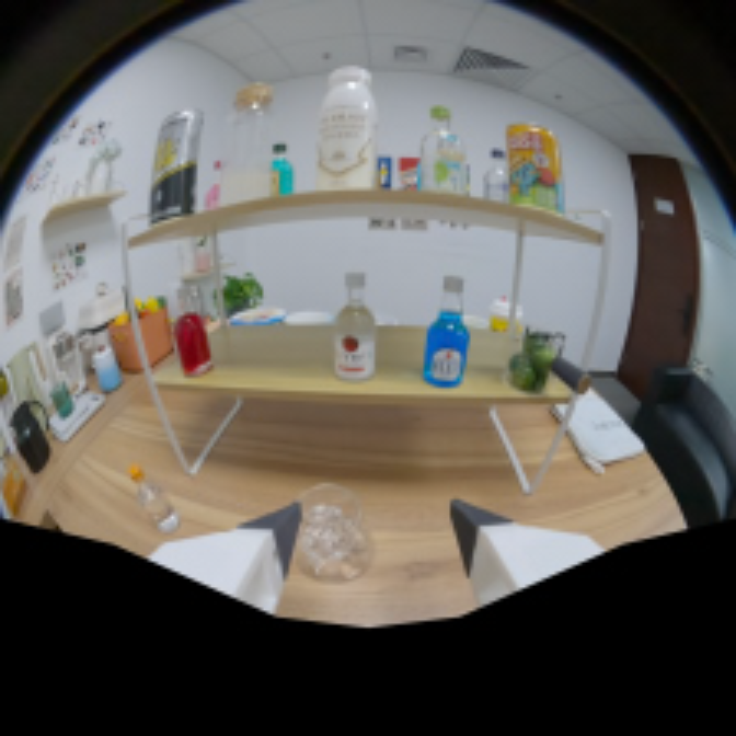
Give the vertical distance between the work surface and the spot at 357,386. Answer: 16.1 cm
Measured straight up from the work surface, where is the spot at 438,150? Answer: 37.4 cm
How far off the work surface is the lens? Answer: 29.3 cm
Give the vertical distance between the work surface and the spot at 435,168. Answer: 35.7 cm
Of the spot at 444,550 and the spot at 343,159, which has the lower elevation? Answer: the spot at 444,550
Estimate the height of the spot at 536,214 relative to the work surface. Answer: 32.8 cm
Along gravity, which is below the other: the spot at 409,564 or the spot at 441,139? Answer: the spot at 409,564
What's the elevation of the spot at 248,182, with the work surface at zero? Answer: 35.2 cm
